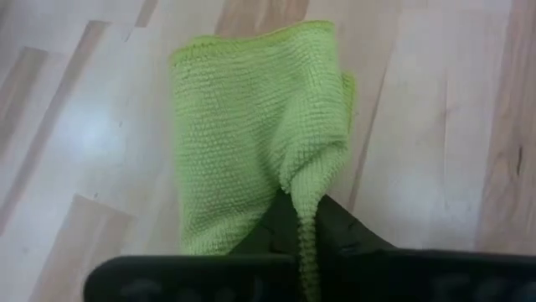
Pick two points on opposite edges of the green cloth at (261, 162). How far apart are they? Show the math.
Real size ≈ 5.9 cm
Edges: (176, 167), (345, 159)
Size in pixels = √((345 − 176)² + (167 − 159)²) = 169 px
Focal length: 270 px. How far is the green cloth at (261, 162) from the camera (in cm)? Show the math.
Distance = focal length × real size / size in pixels = 270 × 5.9 / 169 = 9.4 cm
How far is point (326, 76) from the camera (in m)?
0.095
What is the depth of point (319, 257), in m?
0.082
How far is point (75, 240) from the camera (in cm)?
11.2
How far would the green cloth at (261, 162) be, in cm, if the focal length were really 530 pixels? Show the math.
Distance = focal length × real size / size in pixels = 530 × 5.9 / 169 = 18.5 cm
